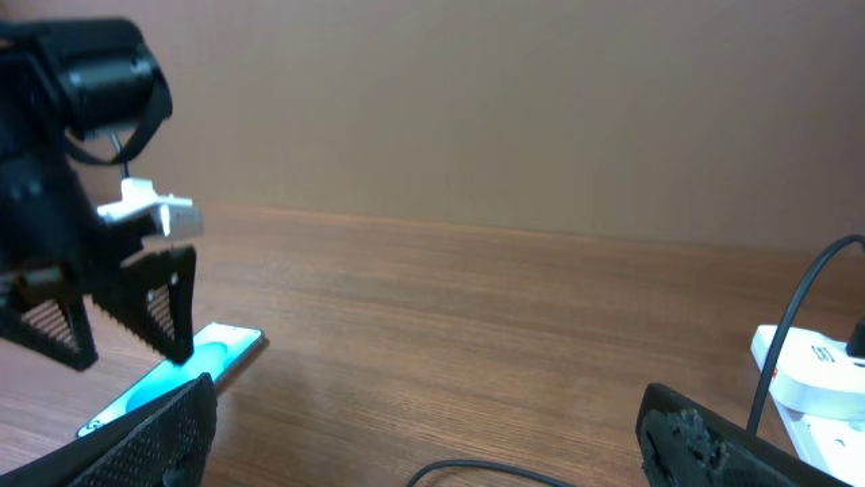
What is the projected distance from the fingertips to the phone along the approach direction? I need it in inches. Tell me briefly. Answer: For the fingertips to be even with the phone, the arm must advance 10.1 inches.
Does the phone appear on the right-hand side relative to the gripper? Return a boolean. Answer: false
